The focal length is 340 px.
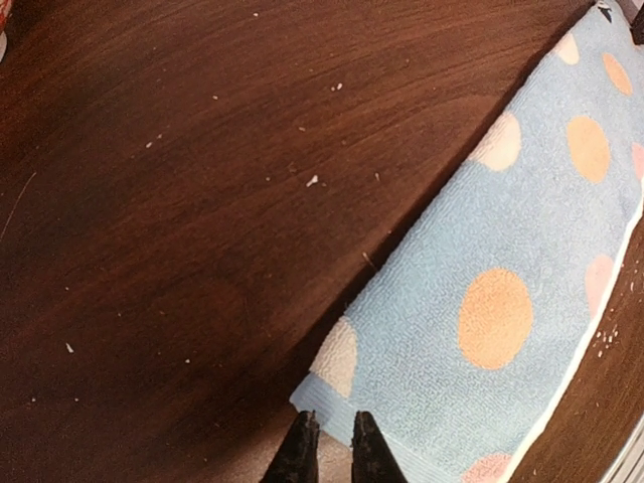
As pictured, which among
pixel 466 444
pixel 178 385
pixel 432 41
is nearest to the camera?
pixel 178 385

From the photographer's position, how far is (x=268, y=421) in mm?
119

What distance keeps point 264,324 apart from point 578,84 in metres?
0.257

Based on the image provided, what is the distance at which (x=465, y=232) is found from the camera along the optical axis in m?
0.144

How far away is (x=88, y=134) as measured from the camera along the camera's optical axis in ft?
0.374

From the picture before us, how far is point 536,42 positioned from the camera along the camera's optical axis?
0.590 feet

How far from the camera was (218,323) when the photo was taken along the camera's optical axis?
0.119 metres

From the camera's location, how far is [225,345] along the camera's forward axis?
11.9 cm

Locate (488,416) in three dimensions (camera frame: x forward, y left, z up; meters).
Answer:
(0.137, -0.076, -0.079)

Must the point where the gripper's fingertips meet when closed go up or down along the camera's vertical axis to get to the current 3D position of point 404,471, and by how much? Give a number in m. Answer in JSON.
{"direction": "down", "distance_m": 0.044}

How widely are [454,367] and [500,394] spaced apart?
0.034 meters

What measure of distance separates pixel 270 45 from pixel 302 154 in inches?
2.30

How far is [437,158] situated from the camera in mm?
147

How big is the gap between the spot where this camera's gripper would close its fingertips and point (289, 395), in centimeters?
3.4

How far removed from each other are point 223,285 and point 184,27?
124 millimetres

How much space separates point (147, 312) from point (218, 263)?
0.034 m

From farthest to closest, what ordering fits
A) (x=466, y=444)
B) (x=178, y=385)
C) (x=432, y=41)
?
(x=432, y=41), (x=466, y=444), (x=178, y=385)

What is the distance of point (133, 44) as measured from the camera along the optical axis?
0.121 m

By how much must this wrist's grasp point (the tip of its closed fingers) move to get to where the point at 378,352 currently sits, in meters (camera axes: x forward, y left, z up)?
(0.036, -0.018, 0.013)

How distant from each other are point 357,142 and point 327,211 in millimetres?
34

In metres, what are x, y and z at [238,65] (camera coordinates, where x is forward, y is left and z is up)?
(0.131, 0.041, 0.083)

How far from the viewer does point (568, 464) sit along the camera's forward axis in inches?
5.91

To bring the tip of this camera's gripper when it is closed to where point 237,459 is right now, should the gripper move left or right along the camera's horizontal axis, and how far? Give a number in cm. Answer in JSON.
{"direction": "left", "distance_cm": 3.8}

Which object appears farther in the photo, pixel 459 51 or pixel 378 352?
pixel 459 51

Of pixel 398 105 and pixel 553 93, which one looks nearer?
pixel 398 105

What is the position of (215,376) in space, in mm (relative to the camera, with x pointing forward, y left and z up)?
(117, 43, -47)

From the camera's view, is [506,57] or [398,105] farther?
[506,57]
